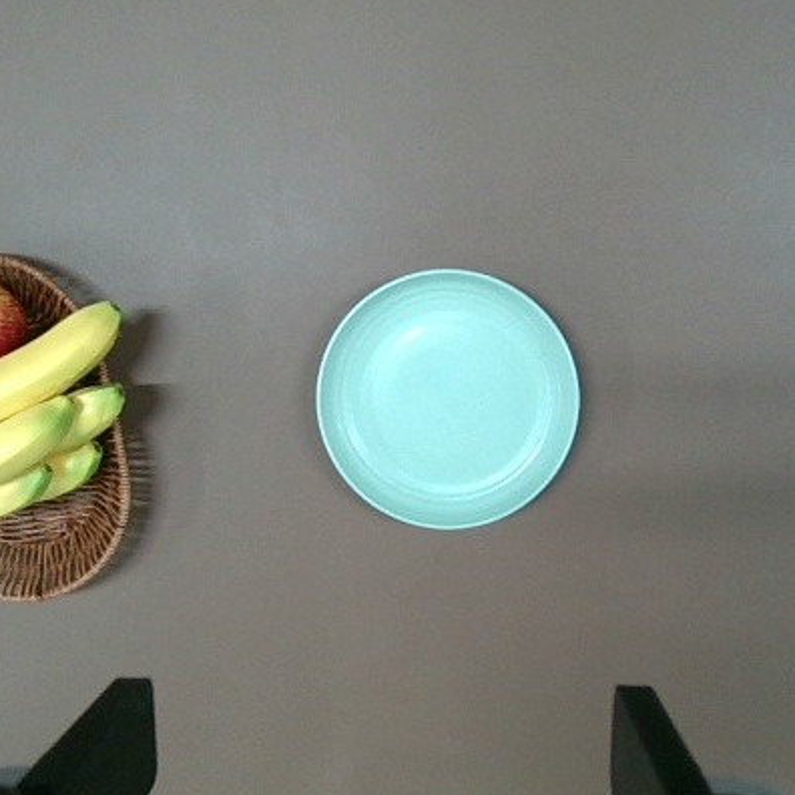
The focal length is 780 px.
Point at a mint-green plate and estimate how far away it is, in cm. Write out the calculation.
Location: (448, 386)
Endpoints: (318, 399), (579, 399)
Apparent size = 579 - 318 = 261 px
Physical size ≈ 19.8 cm
Distance from the camera = focal length * physical size / apparent size = 780 * 19.8 / 261 = 59.2 cm
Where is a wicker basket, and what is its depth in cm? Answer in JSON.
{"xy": [37, 553], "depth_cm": 63.9}
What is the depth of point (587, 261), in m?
0.589
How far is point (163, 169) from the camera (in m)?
0.590
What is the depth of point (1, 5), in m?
0.573
